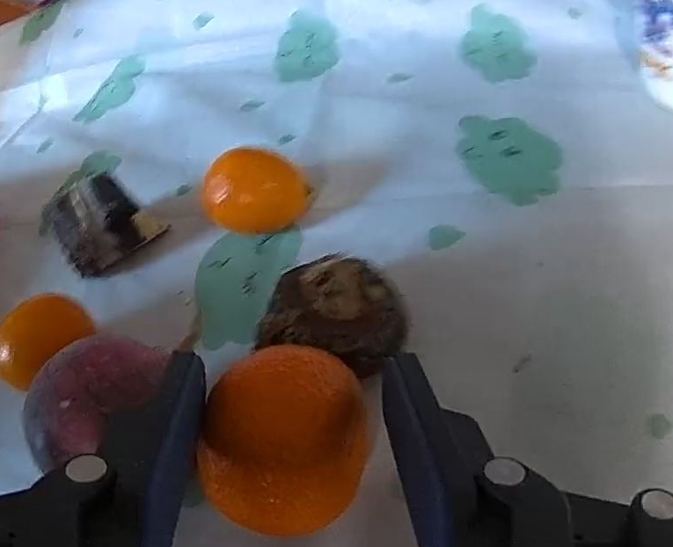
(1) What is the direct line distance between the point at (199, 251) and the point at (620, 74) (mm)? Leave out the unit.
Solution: 241
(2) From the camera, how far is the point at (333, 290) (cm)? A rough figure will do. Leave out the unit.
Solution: 15
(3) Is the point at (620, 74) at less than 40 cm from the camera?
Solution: Yes.
